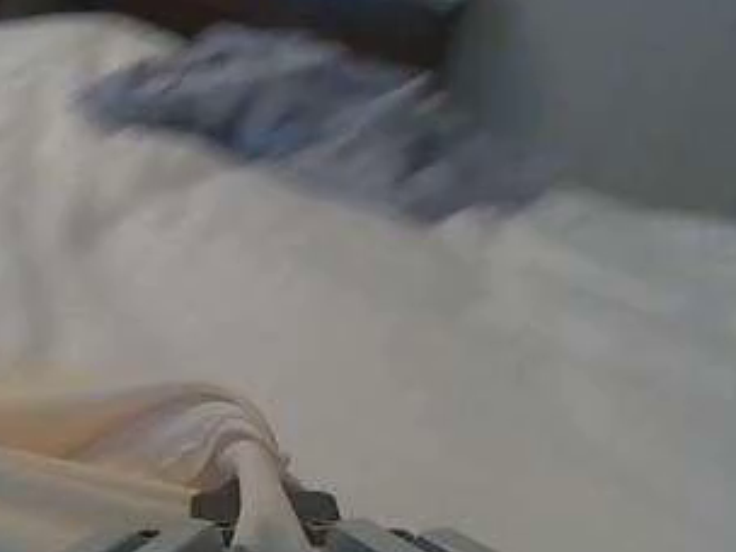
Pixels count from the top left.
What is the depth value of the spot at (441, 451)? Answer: Approx. 20.3 inches.
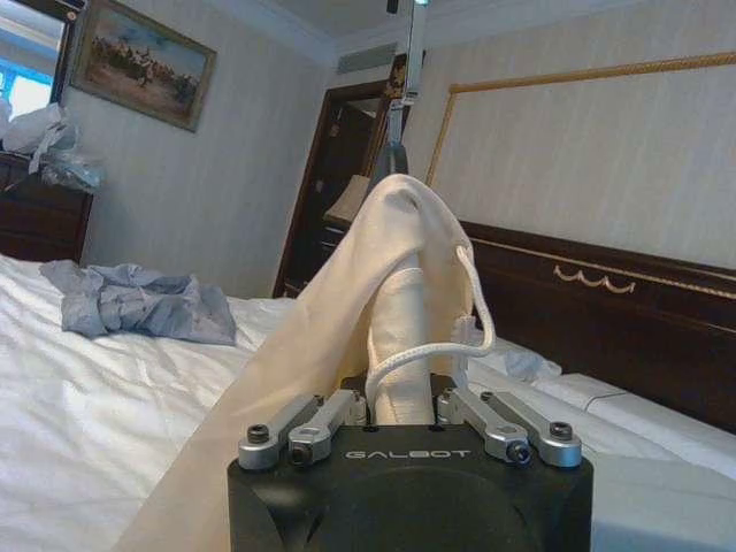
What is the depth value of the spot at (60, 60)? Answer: Approx. 108.3 inches.
